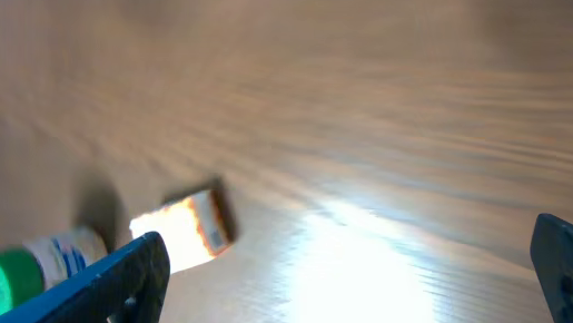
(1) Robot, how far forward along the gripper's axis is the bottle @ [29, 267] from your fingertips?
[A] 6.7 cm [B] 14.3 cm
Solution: B
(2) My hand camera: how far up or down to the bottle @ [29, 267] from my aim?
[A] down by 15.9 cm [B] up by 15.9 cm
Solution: A
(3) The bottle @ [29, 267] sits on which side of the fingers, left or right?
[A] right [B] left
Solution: B
